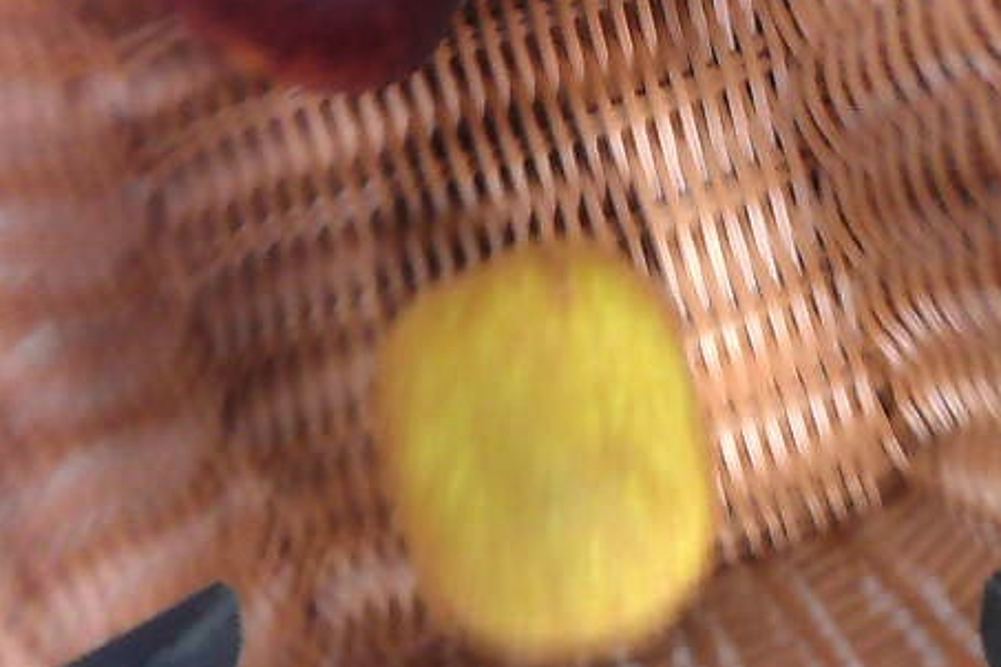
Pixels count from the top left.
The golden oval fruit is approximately 57 millimeters in width.
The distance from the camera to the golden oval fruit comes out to 168 millimeters.
